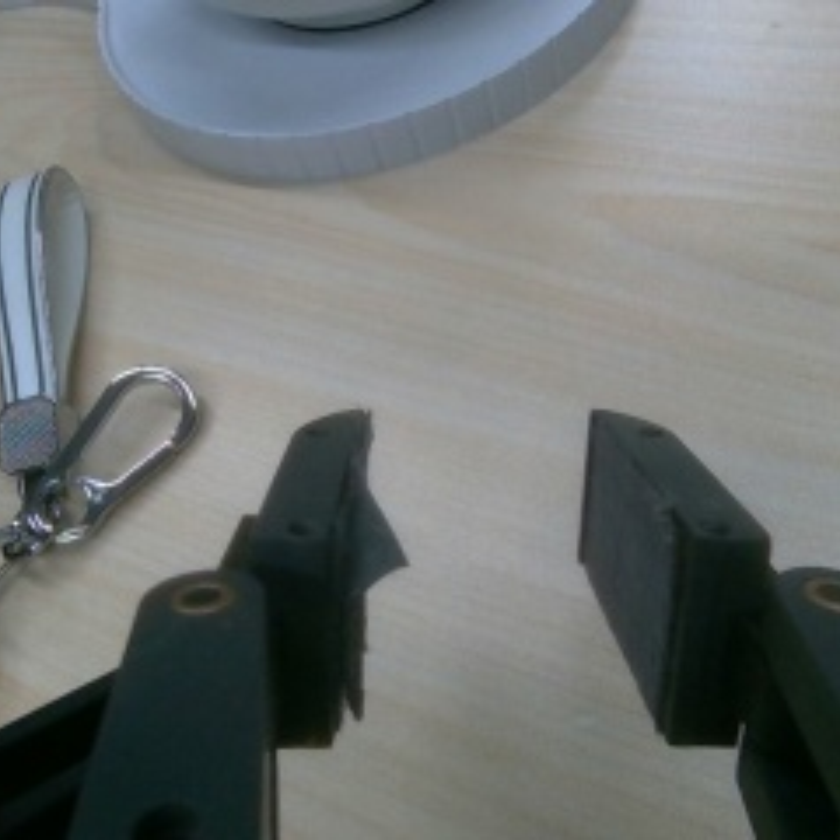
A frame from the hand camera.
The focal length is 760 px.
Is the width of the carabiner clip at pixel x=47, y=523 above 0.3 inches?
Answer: Yes.
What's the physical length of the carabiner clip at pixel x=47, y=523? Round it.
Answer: 2 inches.
